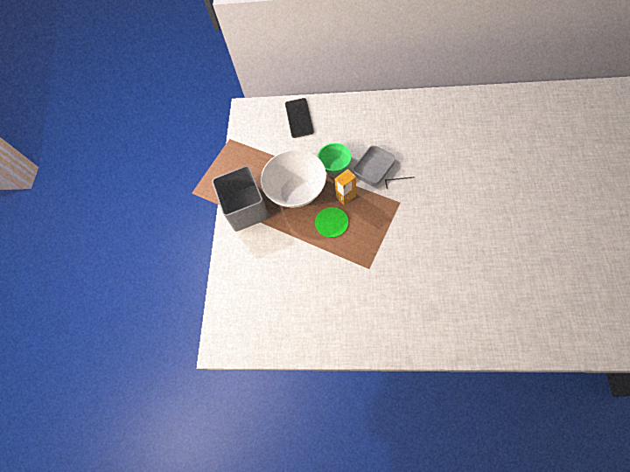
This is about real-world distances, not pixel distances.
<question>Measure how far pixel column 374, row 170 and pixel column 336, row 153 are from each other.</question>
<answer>4.8 in</answer>
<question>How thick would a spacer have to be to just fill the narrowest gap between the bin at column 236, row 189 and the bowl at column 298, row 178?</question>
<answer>0.4 in</answer>
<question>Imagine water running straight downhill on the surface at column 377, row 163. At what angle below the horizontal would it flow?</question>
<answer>0 deg</answer>
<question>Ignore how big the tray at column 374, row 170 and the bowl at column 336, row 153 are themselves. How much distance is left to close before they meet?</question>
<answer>0.5 in</answer>
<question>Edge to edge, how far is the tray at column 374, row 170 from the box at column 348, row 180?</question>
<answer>1.7 in</answer>
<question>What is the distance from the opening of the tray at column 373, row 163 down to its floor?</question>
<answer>0.6 in</answer>
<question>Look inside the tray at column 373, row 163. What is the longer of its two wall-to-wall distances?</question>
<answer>4.1 in</answer>
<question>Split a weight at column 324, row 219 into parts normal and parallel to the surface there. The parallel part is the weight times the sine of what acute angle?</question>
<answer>0 deg</answer>
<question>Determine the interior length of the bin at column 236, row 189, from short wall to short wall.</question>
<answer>4.6 in</answer>
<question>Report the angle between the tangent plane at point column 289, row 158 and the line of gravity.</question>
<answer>24 deg</answer>
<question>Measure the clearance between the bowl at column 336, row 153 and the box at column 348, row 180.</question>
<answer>1.7 in</answer>
